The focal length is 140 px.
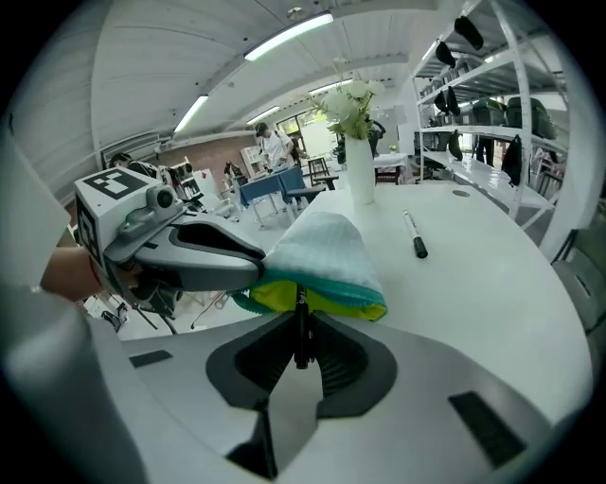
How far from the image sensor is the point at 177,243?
0.314 feet

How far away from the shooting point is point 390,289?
0.558 ft

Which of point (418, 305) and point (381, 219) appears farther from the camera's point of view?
point (381, 219)

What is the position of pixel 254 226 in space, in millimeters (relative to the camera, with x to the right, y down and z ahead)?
(-960, -296, 2660)

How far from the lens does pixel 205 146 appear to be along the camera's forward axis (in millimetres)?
3434

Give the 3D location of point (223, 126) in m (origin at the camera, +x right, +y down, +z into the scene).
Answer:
(-2.594, -3.745, 3.522)

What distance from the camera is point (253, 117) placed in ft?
11.52

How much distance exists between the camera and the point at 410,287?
0.16 metres

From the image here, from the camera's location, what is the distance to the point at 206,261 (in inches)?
3.65

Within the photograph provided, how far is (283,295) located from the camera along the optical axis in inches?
5.09

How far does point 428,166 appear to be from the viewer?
6.507ft

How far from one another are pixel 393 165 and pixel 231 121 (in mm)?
4766

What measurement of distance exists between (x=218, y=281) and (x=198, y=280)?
0.051ft

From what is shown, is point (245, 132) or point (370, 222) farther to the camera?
point (245, 132)

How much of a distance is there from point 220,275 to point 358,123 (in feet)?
1.24

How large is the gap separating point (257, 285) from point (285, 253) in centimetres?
4.0
